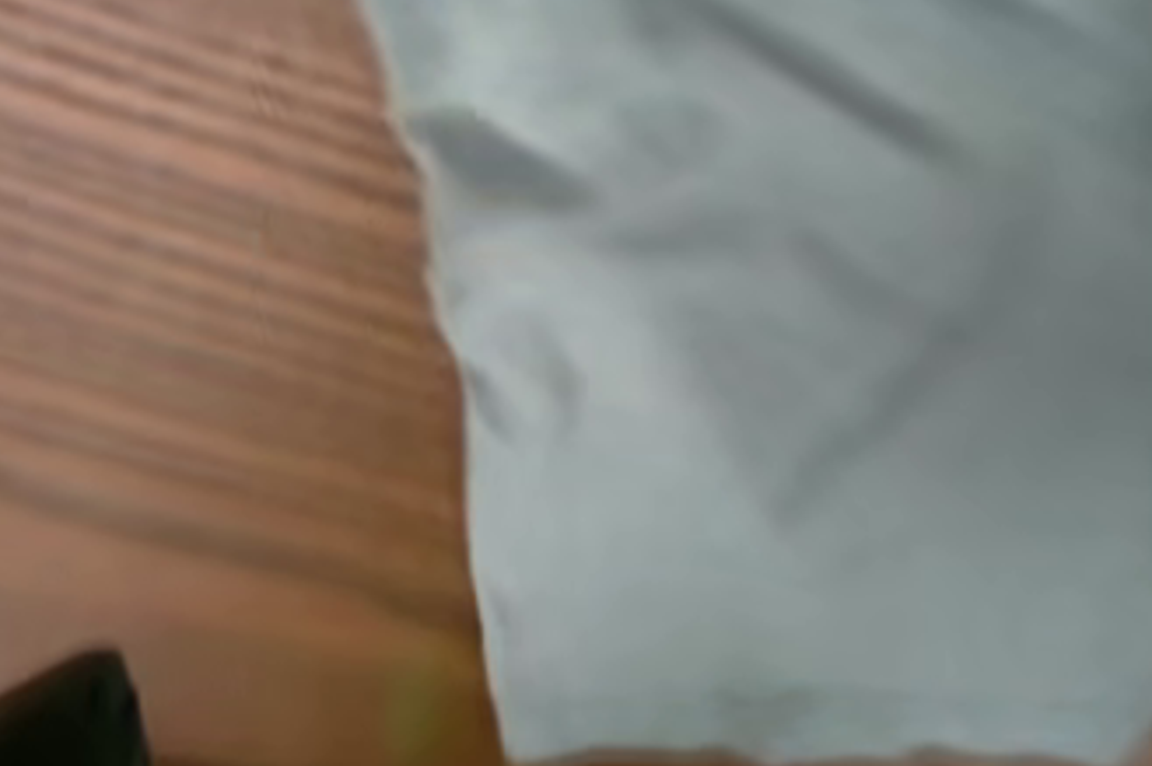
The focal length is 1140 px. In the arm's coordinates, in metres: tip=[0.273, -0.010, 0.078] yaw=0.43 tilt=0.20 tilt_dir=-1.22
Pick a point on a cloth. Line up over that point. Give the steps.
Cloth: pixel (1101, 96)
Where the gripper would land: (710, 126)
Offset right in the picture ≈ 0.059 m
Offset up in the picture ≈ 0.007 m
Picture right, in the arm's axes = (cos(yaw), sin(yaw)) = (cos(0.43), sin(0.43)) = (0.909, 0.417)
Picture up, in the arm's axes = (-sin(yaw), cos(yaw)) = (-0.417, 0.909)
Move = offset right · picture right + offset up · picture up = 0.059 · (0.909, 0.417) + 0.007 · (-0.417, 0.909) = (0.051, 0.031) m
New position = tip + move = (0.273, -0.010) + (0.051, 0.031) = (0.324, 0.021) m
Distance to move = √(0.051² + 0.031²) = 0.060 m
Lined up before the move (within 0.02 m)? 0.060 ≥ 0.02, so no
